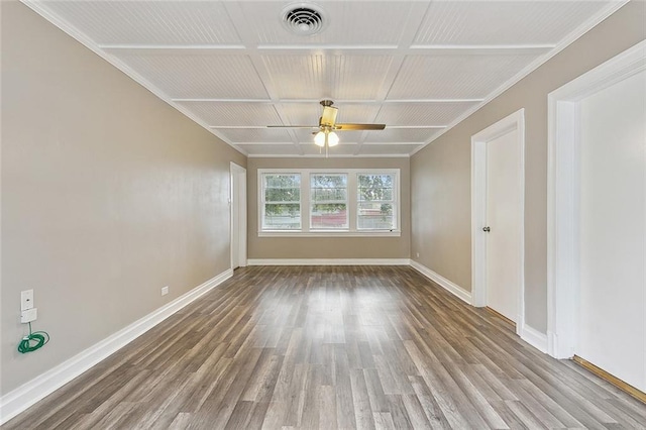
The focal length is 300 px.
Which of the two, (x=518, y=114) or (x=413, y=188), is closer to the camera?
(x=518, y=114)

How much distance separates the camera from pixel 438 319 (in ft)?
11.5

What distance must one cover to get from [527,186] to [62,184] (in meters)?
3.94

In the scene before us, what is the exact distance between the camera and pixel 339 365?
8.00 feet

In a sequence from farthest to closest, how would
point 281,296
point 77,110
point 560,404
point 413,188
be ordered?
point 413,188 > point 281,296 > point 77,110 > point 560,404

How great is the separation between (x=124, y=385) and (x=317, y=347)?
1.50 metres

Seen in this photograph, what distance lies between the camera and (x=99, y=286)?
2537 millimetres

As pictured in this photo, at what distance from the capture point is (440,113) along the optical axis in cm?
412

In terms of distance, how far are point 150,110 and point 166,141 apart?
0.40 metres

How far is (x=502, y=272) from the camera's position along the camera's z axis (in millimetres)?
3600

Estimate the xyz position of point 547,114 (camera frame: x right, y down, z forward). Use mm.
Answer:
(1955, -874, 2629)

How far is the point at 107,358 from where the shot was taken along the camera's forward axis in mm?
2557

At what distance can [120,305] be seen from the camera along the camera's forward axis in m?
2.80

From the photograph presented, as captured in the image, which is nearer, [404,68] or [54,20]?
[54,20]

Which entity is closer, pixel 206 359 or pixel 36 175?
pixel 36 175

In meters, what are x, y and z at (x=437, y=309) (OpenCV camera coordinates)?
(1.47, 1.21, 3.87)

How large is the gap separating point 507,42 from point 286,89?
209 centimetres

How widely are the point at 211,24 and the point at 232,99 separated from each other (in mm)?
1415

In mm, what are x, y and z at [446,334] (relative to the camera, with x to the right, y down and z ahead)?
(1256, 1215, 3066)

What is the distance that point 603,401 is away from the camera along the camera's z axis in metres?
1.95

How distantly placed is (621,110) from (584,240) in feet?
3.25

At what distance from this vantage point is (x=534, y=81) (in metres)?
2.80

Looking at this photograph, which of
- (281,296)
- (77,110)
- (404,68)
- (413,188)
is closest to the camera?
(77,110)
